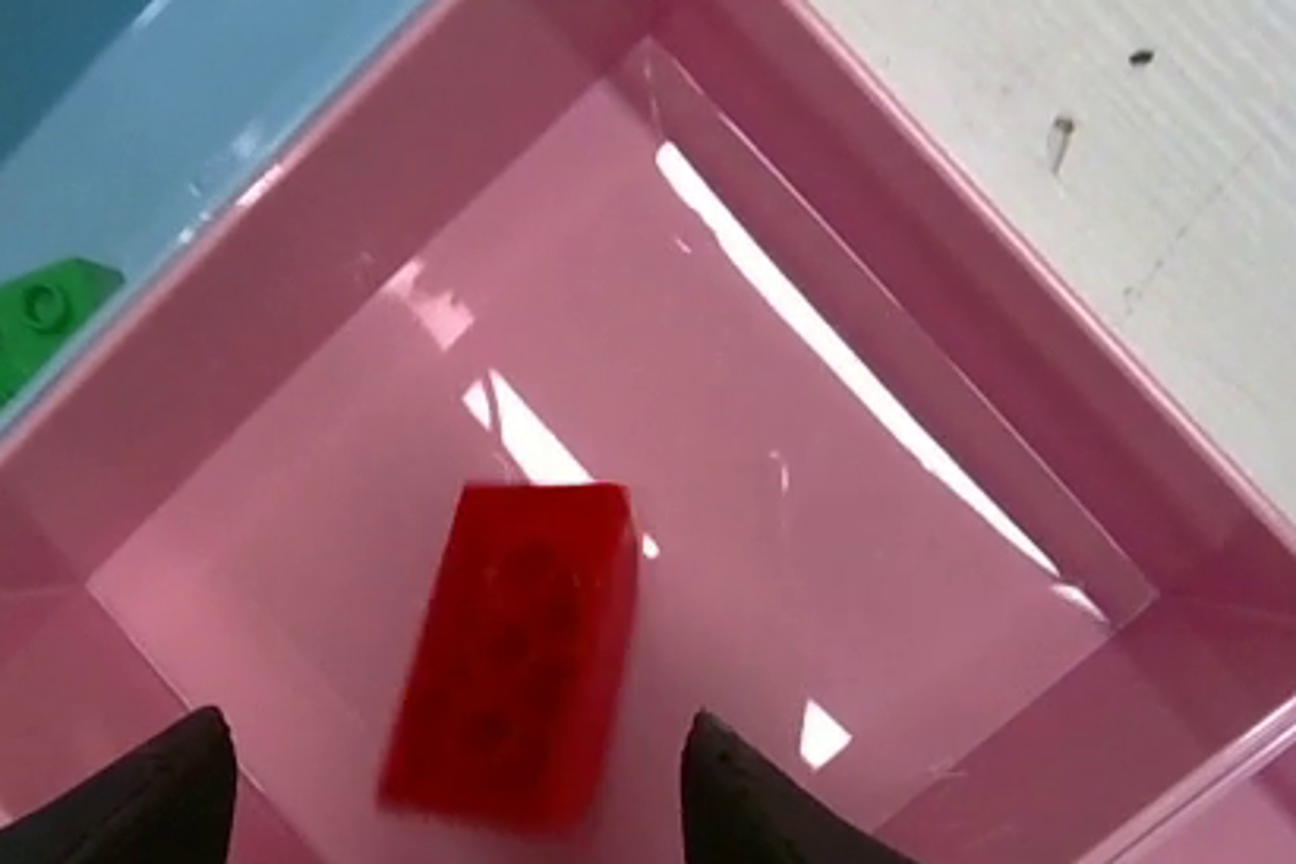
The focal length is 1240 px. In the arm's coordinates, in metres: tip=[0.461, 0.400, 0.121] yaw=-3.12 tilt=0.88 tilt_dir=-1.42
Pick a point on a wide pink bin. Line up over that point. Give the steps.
Wide pink bin: at (619, 231)
Spot straight below the gripper: (532, 690)
Error right in the image ≈ 0.013 m
Error up in the image ≈ 0.087 m
Image right, in the arm's axes = (cos(yaw), sin(yaw)) = (cos(-3.12), sin(-3.12)) = (-1.000, -0.022)
Image up, in the arm's axes = (-sin(yaw), cos(yaw)) = (0.022, -1.000)
Move = error right × image right + error up × image up = 0.013 × (-1.000, -0.022) + 0.087 × (0.022, -1.000) = (-0.011, -0.087) m
New position = tip + move = (0.461, 0.400) + (-0.011, -0.087) = (0.450, 0.313) m
Distance to move = √((-0.011)² + (-0.087)²) = 0.088 m
Lined up to begin with (within 0.02 m)? 0.088 ≥ 0.02, so no
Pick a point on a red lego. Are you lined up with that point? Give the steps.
Red lego: at (499, 736)
Spot straight below the gripper: (532, 690)
Error right in the image ≈ -0.006 m
Error up in the image ≈ -0.008 m
Image right, in the arm's axes = (cos(yaw), sin(yaw)) = (cos(-3.12), sin(-3.12)) = (-1.000, -0.022)
Image up, in the arm's axes = (-sin(yaw), cos(yaw)) = (0.022, -1.000)
Move = error right × image right + error up × image up = -0.006 × (-1.000, -0.022) + (-0.008) × (0.022, -1.000) = (0.006, 0.008) m
New position = tip + move = (0.461, 0.400) + (0.006, 0.008) = (0.467, 0.408) m
Distance to move = √(0.006² + 0.008²) = 0.010 m
Lined up (within 0.02 m)? 0.010 < 0.02, so yes
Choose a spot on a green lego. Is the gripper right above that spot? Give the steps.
Green lego: at (4, 332)
Spot straight below the gripper: (532, 690)
Error right in the image ≈ -0.103 m
Error up in the image ≈ 0.066 m
Image right, in the arm's axes = (cos(yaw), sin(yaw)) = (cos(-3.12), sin(-3.12)) = (-1.000, -0.022)
Image up, in the arm's axes = (-sin(yaw), cos(yaw)) = (0.022, -1.000)
Move = error right × image right + error up × image up = -0.103 × (-1.000, -0.022) + 0.066 × (0.022, -1.000) = (0.104, -0.064) m
New position = tip + move = (0.461, 0.400) + (0.104, -0.064) = (0.565, 0.336) m
Distance to move = √(0.104² + (-0.064)²) = 0.122 m
Lined up (within 0.02 m)? 0.122 ≥ 0.02, so no
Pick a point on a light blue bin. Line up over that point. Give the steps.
Light blue bin: at (67, 33)
Spot straight below the gripper: (532, 690)
Error right in the image ≈ -0.091 m
Error up in the image ≈ 0.124 m
Image right, in the arm's axes = (cos(yaw), sin(yaw)) = (cos(-3.12), sin(-3.12)) = (-1.000, -0.022)
Image up, in the arm's axes = (-sin(yaw), cos(yaw)) = (0.022, -1.000)
Move = error right × image right + error up × image up = -0.091 × (-1.000, -0.022) + 0.124 × (0.022, -1.000) = (0.094, -0.122) m
New position = tip + move = (0.461, 0.400) + (0.094, -0.122) = (0.555, 0.278) m
Distance to move = √(0.094² + (-0.122)²) = 0.154 m
Lined up to begin with (within 0.02 m)? 0.154 ≥ 0.02, so no
